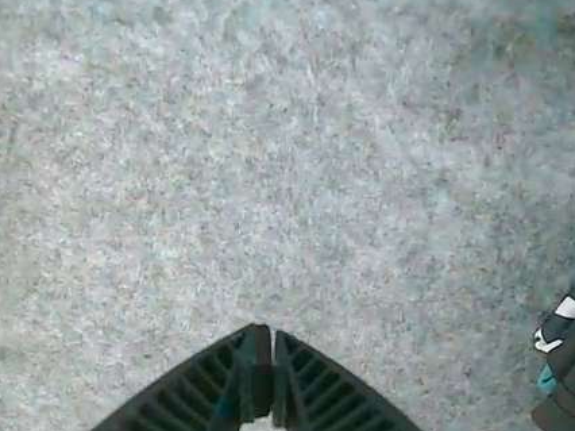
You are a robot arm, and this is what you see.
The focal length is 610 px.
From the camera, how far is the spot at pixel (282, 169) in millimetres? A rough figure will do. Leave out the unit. 224
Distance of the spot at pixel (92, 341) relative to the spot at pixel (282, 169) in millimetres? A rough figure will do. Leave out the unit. 105
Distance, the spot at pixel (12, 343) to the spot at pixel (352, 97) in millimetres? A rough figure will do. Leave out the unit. 166
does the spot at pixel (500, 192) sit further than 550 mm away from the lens no
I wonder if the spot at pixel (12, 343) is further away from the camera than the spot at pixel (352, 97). yes
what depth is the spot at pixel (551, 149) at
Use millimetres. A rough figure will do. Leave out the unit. 217
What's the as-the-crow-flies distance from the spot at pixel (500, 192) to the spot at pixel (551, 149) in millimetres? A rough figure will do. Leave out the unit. 23
